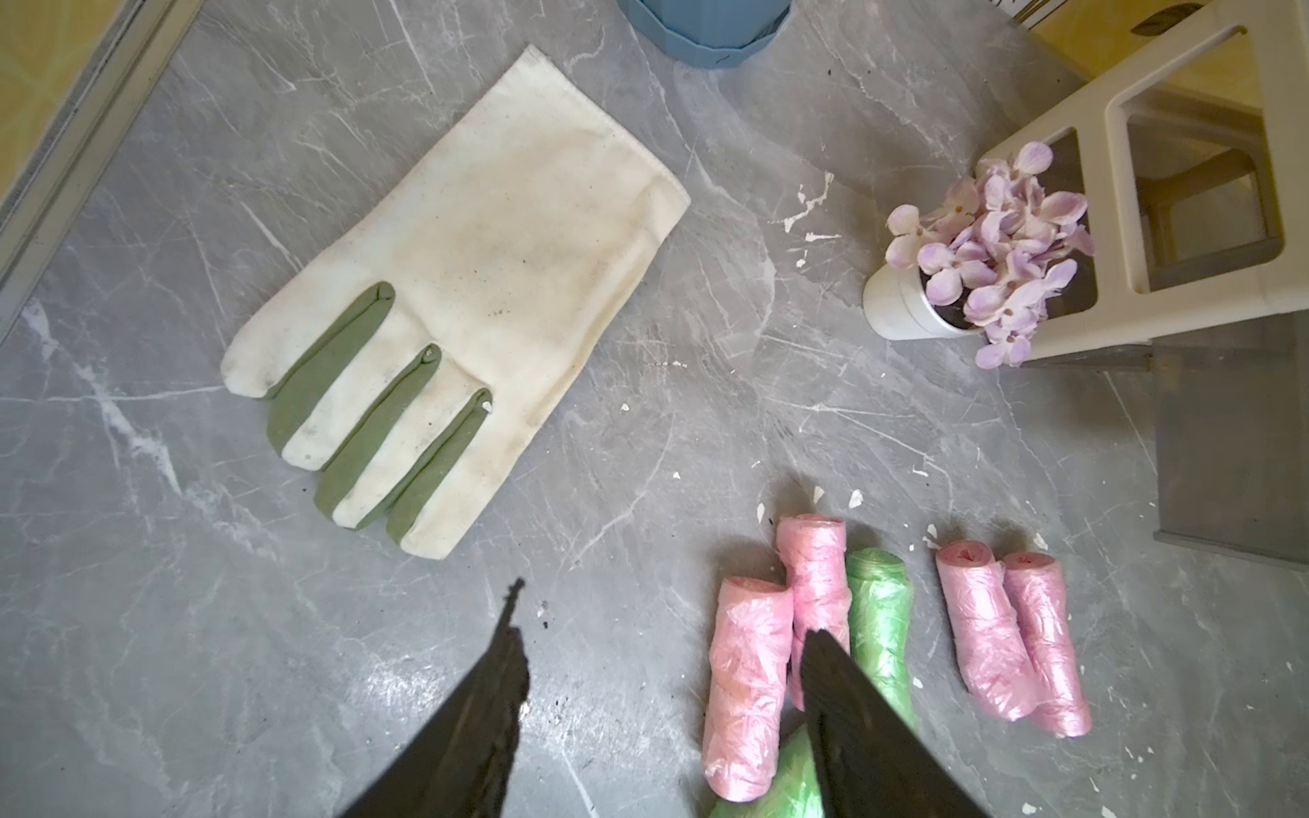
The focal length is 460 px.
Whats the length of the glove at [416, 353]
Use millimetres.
close to 245 mm
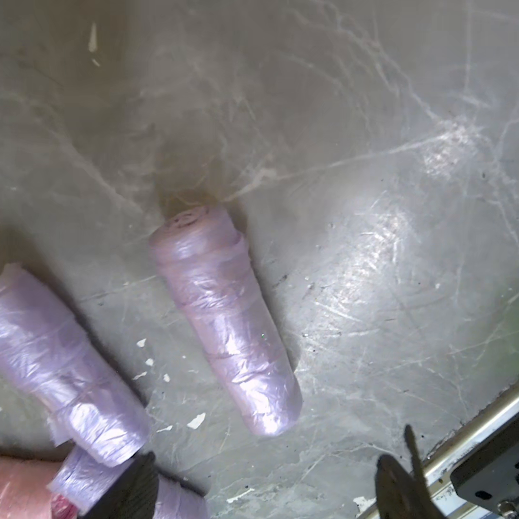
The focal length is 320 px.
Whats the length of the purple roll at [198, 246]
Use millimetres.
close to 102 mm
